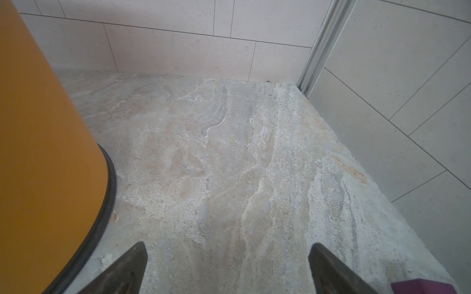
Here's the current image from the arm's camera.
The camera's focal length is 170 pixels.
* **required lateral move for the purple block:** Right
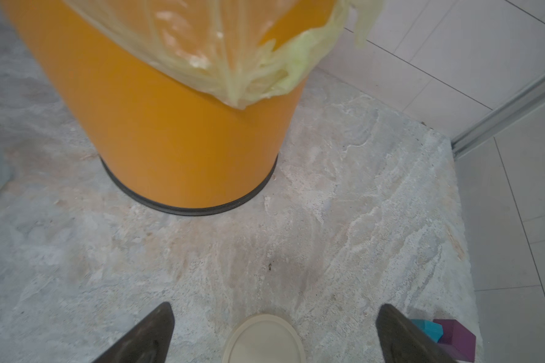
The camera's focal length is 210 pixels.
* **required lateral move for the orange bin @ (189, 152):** Left
